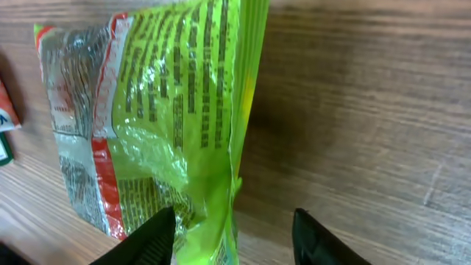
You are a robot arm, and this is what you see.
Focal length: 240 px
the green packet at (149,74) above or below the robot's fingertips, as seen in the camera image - Above
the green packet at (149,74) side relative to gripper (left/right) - Left
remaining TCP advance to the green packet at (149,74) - 1.0 cm
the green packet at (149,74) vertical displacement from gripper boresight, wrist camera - 5.5 cm up
